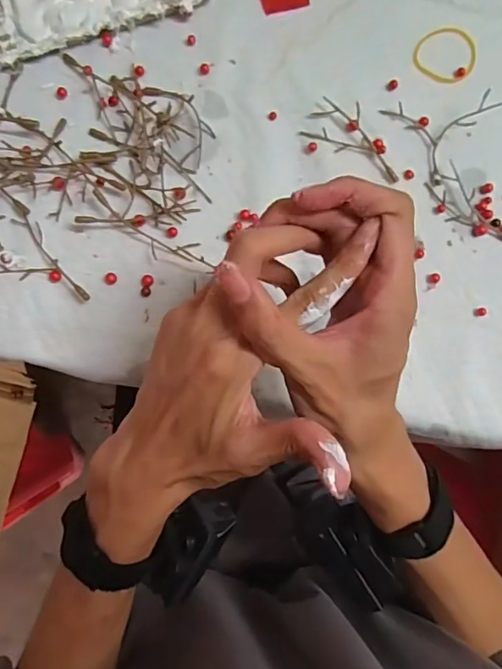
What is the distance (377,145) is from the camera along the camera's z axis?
1.235 ft

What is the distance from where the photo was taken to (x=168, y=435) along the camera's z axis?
9.69 inches

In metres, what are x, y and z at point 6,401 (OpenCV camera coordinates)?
(-0.295, 0.081, 0.591)

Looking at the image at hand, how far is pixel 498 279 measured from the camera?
39.1 centimetres

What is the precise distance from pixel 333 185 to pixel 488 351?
0.242 meters

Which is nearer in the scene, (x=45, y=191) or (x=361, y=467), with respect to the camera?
(x=361, y=467)

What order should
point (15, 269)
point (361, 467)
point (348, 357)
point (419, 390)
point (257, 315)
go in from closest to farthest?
point (257, 315) → point (348, 357) → point (361, 467) → point (15, 269) → point (419, 390)

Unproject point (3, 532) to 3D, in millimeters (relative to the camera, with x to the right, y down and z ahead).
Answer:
(-305, 244, 604)

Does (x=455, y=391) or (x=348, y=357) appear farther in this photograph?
(x=455, y=391)

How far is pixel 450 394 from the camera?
0.378m

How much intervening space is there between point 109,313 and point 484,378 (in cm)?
28.8

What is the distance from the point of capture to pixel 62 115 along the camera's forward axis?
0.355 metres

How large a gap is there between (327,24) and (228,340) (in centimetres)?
30.4

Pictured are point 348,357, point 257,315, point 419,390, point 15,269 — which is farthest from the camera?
point 419,390

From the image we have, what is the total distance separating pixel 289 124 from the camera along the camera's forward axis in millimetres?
376

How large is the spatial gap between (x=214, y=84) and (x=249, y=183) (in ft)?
0.262

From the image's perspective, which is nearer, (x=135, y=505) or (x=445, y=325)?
(x=135, y=505)

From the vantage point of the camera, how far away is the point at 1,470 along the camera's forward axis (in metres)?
0.595

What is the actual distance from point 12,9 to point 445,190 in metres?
0.348

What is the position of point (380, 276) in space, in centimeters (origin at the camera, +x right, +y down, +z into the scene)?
(5.7, -2.6, 21.9)

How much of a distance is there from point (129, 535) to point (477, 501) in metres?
0.538

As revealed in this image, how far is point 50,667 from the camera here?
0.300 metres

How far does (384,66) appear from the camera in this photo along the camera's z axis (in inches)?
15.33
